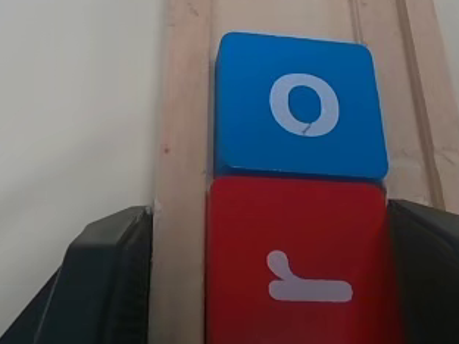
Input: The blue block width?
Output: 33 millimetres
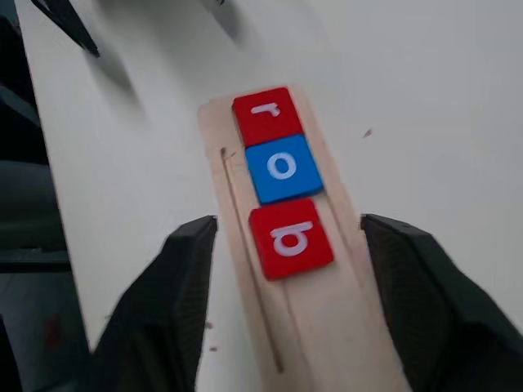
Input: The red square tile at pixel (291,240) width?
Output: 32 millimetres
